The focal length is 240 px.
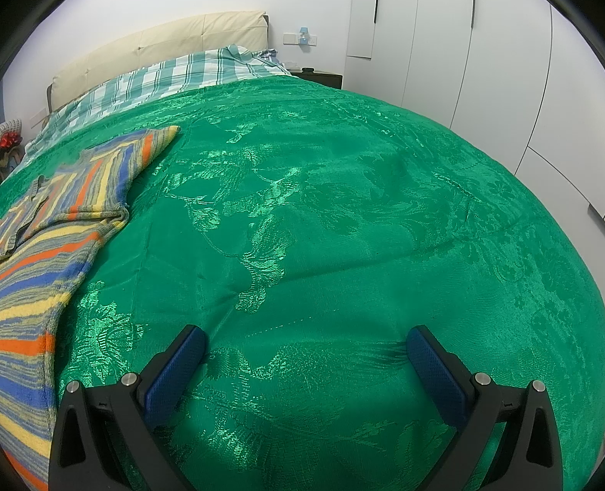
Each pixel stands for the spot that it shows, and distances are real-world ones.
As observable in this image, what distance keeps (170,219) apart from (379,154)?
17.6 cm

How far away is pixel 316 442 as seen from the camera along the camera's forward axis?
0.06 metres

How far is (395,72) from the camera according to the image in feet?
3.48

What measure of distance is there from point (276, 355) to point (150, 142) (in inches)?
9.35

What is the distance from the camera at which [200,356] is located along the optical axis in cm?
8.2

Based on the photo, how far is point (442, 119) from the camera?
88.8 centimetres

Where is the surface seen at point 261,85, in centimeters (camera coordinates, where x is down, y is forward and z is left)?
(-39.7, 48.5, 10.2)

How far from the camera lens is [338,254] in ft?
0.40

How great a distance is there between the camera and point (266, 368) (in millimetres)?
81

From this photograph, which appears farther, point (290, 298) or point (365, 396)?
point (290, 298)

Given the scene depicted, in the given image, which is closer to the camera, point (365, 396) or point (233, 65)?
point (365, 396)

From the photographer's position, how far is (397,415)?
0.07 metres

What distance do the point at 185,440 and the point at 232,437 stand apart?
0.02 m

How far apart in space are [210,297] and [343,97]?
39.4 cm

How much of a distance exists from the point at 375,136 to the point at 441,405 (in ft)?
0.78

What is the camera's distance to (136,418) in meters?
0.04

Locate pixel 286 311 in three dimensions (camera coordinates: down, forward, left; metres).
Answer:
(0.028, 0.099, 0.007)

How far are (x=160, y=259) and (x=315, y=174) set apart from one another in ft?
0.39

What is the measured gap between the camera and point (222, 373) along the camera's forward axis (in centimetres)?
7.8

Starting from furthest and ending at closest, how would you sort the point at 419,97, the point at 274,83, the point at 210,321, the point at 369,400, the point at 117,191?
the point at 419,97
the point at 274,83
the point at 117,191
the point at 210,321
the point at 369,400

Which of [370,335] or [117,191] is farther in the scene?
[117,191]

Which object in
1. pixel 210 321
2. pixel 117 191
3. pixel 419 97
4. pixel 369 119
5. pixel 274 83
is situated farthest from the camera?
pixel 419 97

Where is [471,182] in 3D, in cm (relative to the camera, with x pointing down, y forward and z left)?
(-6.3, 18.0, -16.1)
